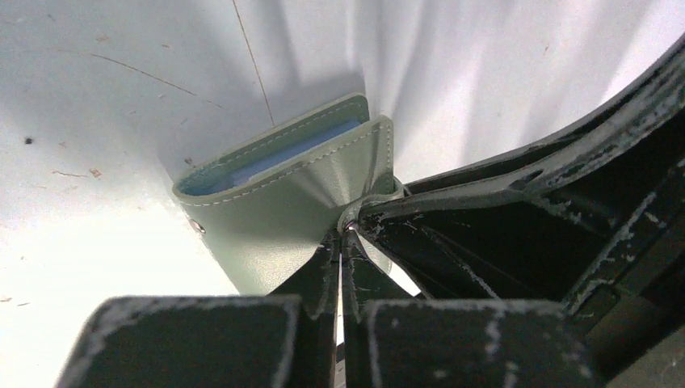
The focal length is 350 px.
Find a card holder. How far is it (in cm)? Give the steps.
Position in the image: (267, 196)
Endpoints: (206, 246), (392, 126)
Span in pixels = √((392 − 206)² + (246 − 126)²) = 221 px
True span ≈ 8.1 cm
Depth = focal length × true span / span in pixels = 350 × 8.1 / 221 = 12.8 cm
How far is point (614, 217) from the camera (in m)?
0.07
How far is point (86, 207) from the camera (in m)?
0.10
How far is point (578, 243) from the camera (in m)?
0.08
